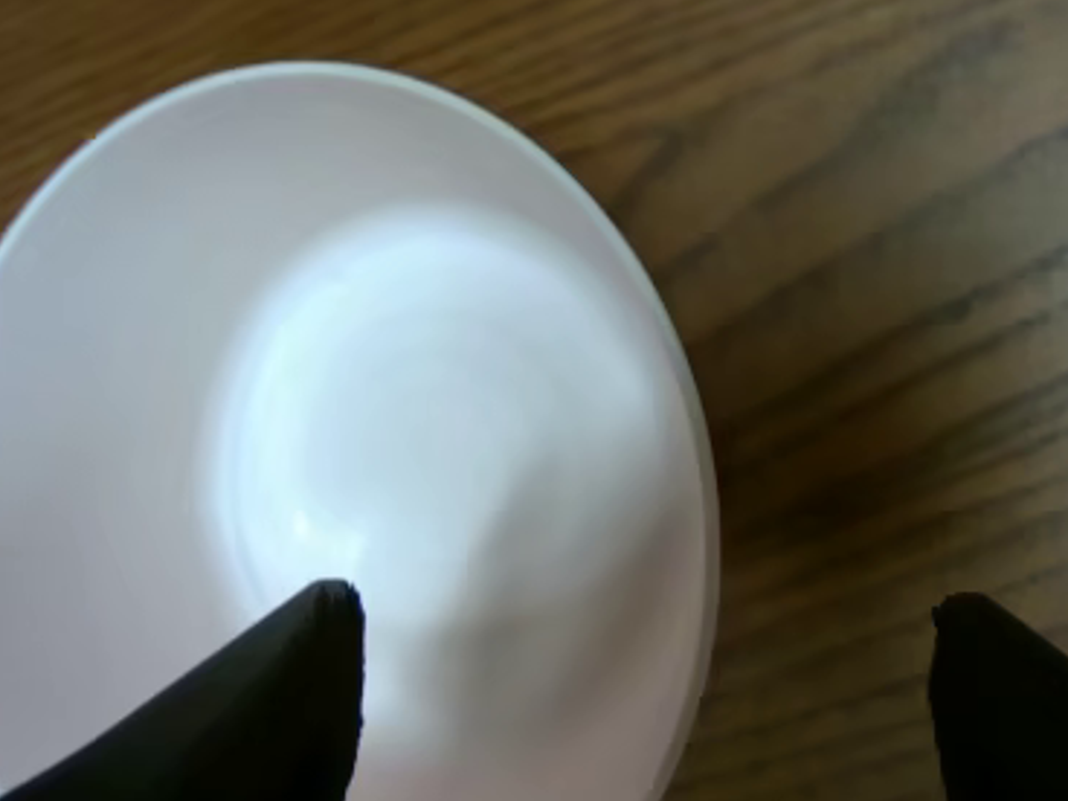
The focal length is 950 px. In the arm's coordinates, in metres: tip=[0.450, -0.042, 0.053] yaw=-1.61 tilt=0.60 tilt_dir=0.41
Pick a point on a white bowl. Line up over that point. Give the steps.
White bowl: at (314, 364)
Spot straight below the gripper: (755, 530)
Offset right in the image ≈ -0.082 m
Offset up in the image ≈ 0.027 m
Image right, in the arm's axes = (cos(yaw), sin(yaw)) = (cos(-1.61), sin(-1.61)) = (-0.039, -0.999)
Image up, in the arm's axes = (-sin(yaw), cos(yaw)) = (0.999, -0.039)
Move = offset right × image right + offset up × image up = -0.082 × (-0.039, -0.999) + 0.027 × (0.999, -0.039) = (0.030, 0.081) m
Goal = tip + move = (0.450, -0.042) + (0.030, 0.081) = (0.480, 0.039) m
Distance to move = √(0.030² + 0.081²) = 0.086 m
Lined up already (within 0.02 m)? 0.086 ≥ 0.02, so no
